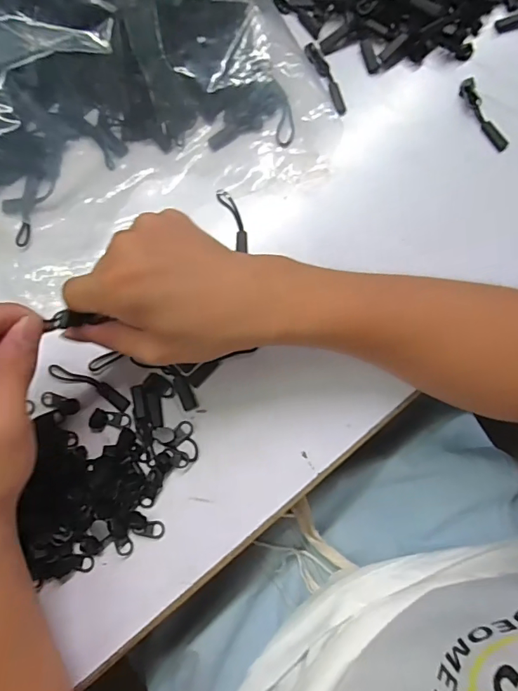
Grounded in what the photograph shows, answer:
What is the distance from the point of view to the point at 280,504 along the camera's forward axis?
304 millimetres

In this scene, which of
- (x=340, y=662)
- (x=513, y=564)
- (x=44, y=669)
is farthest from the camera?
(x=513, y=564)

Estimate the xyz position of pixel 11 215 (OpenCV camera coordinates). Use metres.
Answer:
(-0.182, -0.095, 0.333)

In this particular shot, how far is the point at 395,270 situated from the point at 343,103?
5.29 inches

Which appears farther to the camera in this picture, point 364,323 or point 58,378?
point 58,378

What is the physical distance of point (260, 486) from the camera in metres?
0.307

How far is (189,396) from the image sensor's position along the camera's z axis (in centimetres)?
31.4

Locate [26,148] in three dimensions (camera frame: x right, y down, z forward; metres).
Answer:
(-0.173, -0.147, 0.338)

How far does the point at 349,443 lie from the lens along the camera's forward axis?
1.023 ft

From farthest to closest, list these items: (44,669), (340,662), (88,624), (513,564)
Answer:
(513,564) → (340,662) → (88,624) → (44,669)

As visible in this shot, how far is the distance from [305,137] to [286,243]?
8.3cm

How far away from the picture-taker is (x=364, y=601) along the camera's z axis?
1.139 ft

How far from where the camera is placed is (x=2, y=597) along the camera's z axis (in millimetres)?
240

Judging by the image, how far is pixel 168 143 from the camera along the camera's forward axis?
0.341 m

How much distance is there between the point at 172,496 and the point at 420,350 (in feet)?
0.612

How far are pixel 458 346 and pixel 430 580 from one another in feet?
0.617

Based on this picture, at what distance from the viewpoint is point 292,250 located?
0.339 metres

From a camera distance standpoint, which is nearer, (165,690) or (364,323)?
(364,323)

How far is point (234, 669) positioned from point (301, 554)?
10.4 centimetres

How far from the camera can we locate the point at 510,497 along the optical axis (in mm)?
381

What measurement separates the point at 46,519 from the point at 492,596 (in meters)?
0.281

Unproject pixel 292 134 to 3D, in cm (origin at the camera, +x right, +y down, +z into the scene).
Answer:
(2.5, -16.0, 34.4)

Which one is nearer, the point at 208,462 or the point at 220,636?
the point at 208,462
